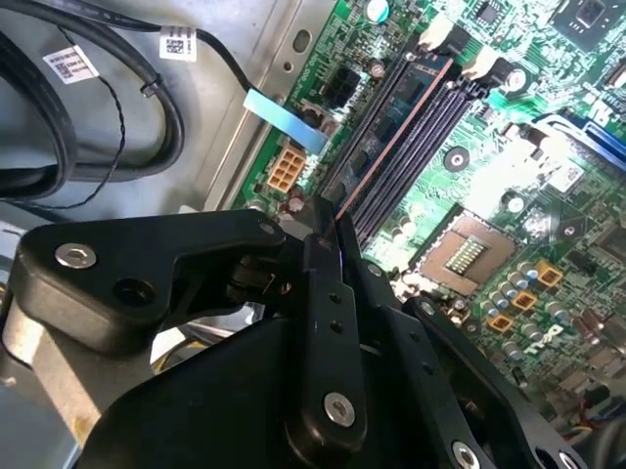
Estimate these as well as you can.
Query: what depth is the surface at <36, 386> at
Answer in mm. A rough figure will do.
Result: Roughly 72 mm from the viewpoint.
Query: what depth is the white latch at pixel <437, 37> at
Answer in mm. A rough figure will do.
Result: Roughly 137 mm from the viewpoint.
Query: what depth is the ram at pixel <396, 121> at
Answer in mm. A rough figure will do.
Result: Roughly 163 mm from the viewpoint.
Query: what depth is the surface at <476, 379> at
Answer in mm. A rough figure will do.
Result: Roughly 95 mm from the viewpoint.
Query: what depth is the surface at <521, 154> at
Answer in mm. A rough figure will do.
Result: Roughly 176 mm from the viewpoint.
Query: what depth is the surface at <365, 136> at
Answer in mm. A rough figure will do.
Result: Roughly 166 mm from the viewpoint.
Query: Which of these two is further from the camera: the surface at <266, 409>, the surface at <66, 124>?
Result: The surface at <66, 124>, by depth.
